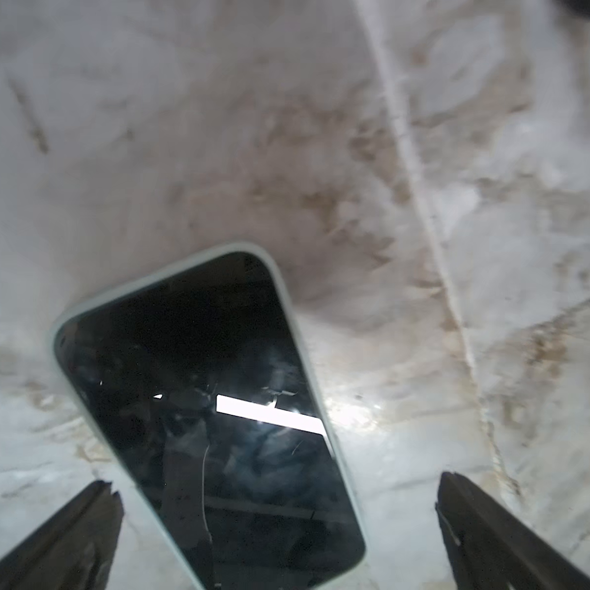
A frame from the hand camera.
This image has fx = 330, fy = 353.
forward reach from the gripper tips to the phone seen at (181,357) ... 3 centimeters
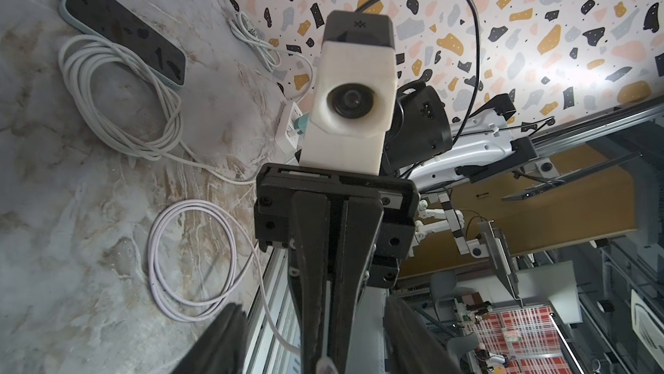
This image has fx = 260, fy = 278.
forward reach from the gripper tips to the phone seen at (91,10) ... 29 centimeters
